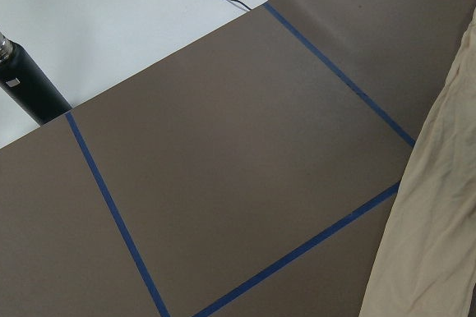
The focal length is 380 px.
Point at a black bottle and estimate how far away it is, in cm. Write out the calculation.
Pixel: (7, 62)
Edge pixels: (3, 89), (32, 60)
Span in pixels = √((32 - 3)² + (89 - 60)²) = 41 px
True span ≈ 6.6 cm
Depth = focal length · true span / span in pixels = 380 · 6.6 / 41 = 61.2 cm
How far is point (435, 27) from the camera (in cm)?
61.1
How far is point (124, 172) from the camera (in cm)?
57.3
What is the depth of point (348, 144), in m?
0.54
